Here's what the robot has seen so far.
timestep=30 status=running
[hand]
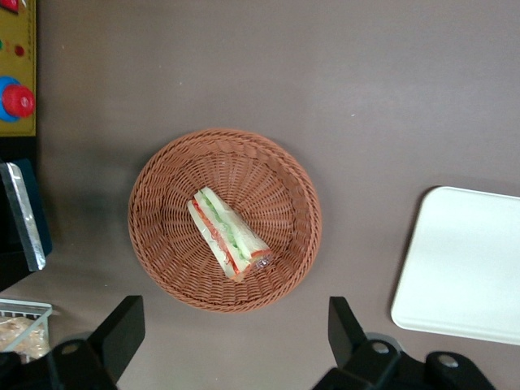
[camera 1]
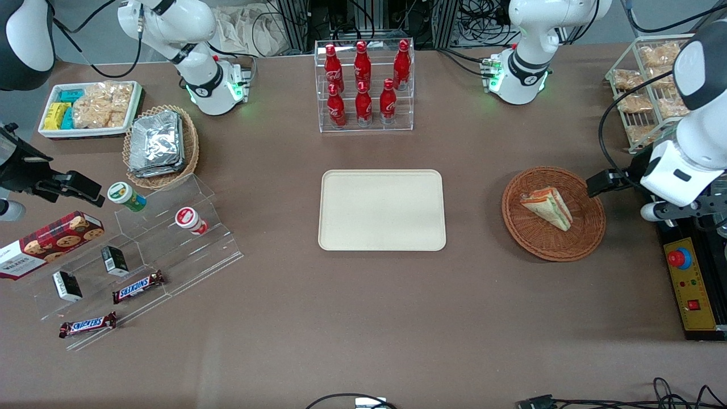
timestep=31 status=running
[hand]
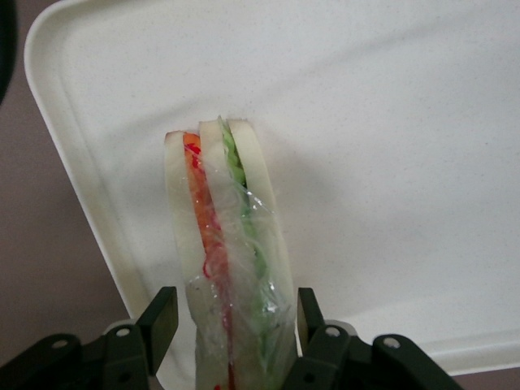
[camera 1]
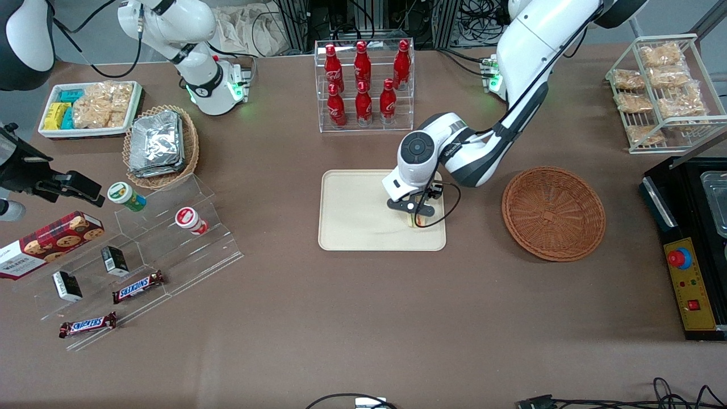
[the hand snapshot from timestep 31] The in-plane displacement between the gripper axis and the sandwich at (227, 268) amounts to 0.3 centimetres left and 2.5 centimetres up.
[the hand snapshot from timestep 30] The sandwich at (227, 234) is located 27.5 centimetres from the end effector's fingertips.
